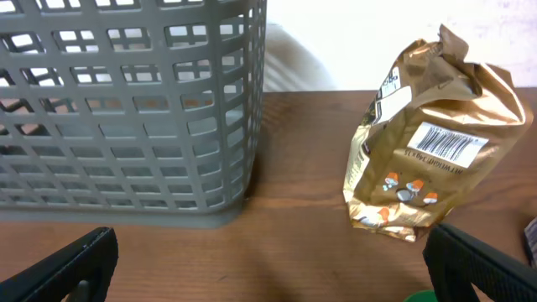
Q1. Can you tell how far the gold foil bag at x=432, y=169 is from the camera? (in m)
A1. 0.227 meters

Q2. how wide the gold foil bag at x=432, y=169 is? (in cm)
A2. 18.5 centimeters

